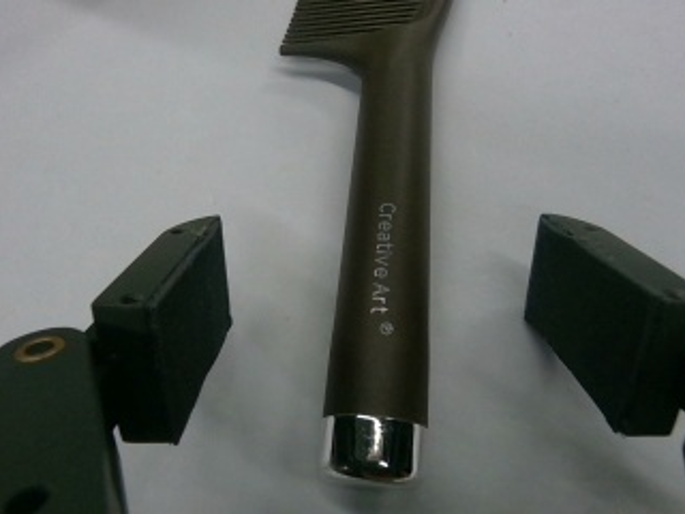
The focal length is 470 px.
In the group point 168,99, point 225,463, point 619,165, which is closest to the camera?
point 225,463

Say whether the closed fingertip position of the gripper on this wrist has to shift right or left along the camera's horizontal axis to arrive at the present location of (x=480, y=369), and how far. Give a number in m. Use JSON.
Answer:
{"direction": "right", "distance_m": 0.020}

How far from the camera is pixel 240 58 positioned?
0.486 feet

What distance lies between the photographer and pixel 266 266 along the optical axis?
0.115m

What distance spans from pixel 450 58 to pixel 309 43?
0.140 ft

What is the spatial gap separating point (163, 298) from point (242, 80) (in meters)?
0.099

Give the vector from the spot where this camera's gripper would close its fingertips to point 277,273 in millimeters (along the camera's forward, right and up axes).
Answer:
(1, -26, 3)

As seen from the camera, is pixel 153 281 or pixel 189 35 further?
pixel 189 35

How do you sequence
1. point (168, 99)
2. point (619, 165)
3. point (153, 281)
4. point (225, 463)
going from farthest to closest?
point (168, 99) > point (619, 165) > point (225, 463) > point (153, 281)

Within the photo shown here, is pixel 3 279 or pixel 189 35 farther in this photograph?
pixel 189 35

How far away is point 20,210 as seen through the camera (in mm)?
129

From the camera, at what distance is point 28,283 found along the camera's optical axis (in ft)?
0.389

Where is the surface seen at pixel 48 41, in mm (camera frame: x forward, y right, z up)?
(161, -102, 75)

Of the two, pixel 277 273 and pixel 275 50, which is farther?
pixel 275 50

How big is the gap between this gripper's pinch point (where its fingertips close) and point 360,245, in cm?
1.9

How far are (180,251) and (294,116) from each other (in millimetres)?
72

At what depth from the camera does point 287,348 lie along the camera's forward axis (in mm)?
105

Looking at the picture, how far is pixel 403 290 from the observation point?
9.0cm

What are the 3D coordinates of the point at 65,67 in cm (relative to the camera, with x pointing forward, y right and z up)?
(15.4, -9.2, 6.3)

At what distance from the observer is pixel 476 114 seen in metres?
0.130

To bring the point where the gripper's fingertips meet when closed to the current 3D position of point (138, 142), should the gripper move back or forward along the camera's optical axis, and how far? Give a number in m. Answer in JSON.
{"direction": "forward", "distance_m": 0.024}

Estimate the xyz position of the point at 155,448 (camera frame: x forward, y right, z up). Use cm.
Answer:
(9.8, -3.9, -4.0)

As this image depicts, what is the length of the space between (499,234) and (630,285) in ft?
0.160

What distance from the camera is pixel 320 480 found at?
0.092m

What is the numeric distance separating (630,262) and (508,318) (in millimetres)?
37

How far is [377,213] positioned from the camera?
100 mm

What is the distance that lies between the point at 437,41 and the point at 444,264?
0.231 ft
